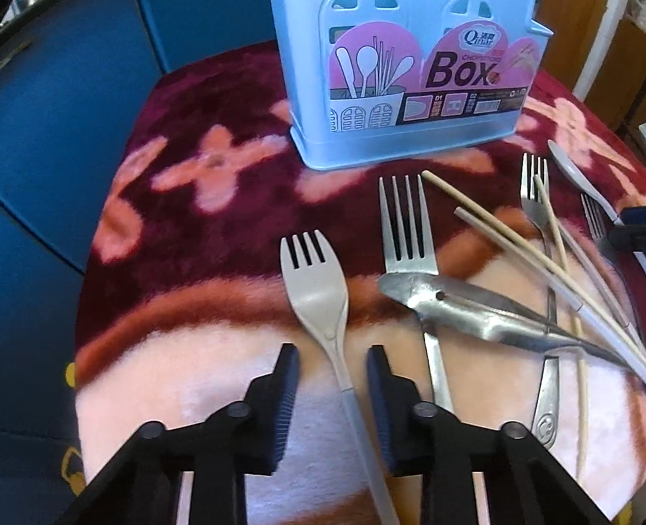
Can you tell how far pixel (159, 307) is from the camera? Use a full sentence.
The range from the camera to pixel (159, 307) is 14.1 centimeters.
Relative to the camera, is the metal spoon seen at (462, 307) nearer than the light blue utensil box seen at (414, 90)? Write 1 for yes and 0 for no.
1
Distance of the white plastic fork seen at (315, 293) from the lens? Use a full sentence.
The camera sees the white plastic fork seen at (315, 293) at a depth of 13.2 centimeters.
Camera-to-pixel (210, 219) range? Use a full sentence.
Looking through the camera, pixel (210, 219) is about 17.1 centimeters away.
Tell me how far into the scene pixel (266, 162) sits, measured from the camera. Use a full sentence.
Pixel (266, 162) sits 19.6 centimeters from the camera.
